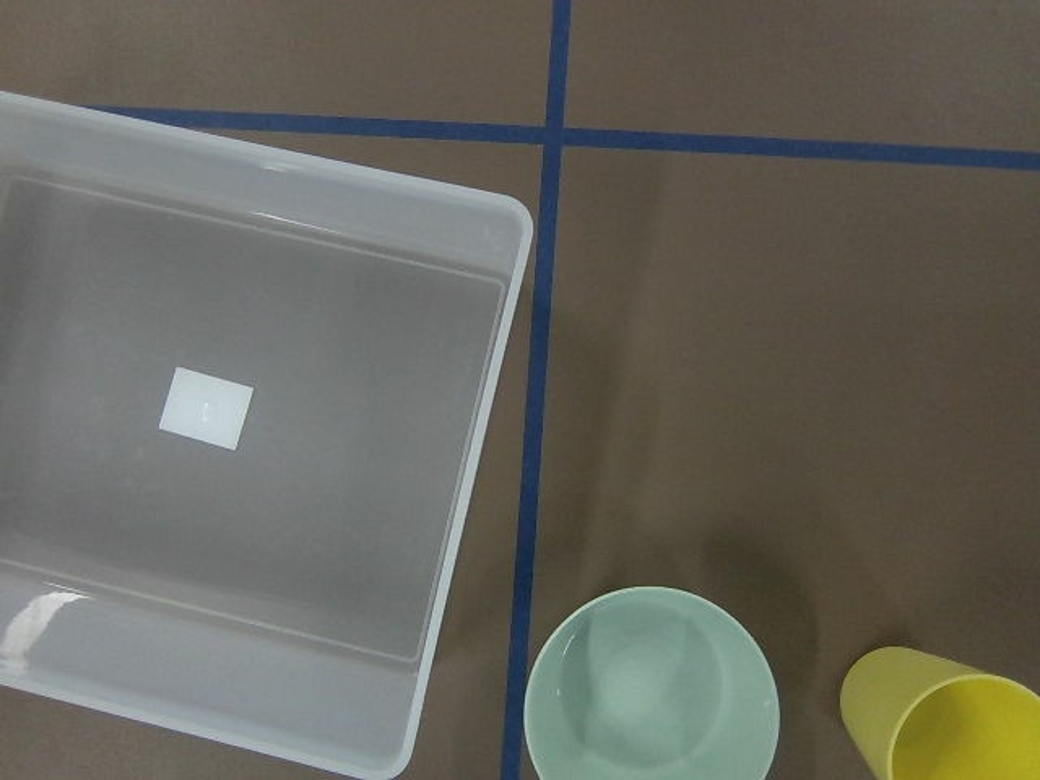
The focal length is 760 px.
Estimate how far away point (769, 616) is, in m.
0.399
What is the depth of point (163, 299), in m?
0.419
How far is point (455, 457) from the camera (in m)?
0.407
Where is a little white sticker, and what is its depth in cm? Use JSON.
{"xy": [207, 407], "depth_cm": 41.4}
